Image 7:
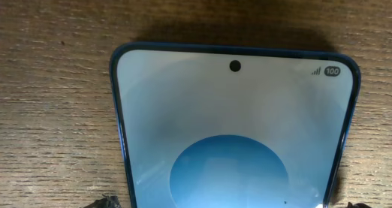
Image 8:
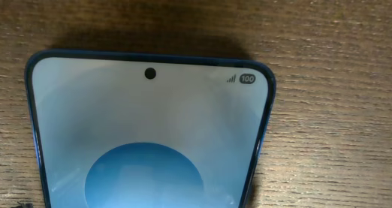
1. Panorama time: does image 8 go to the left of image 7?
No.
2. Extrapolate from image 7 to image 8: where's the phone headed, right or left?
Left.
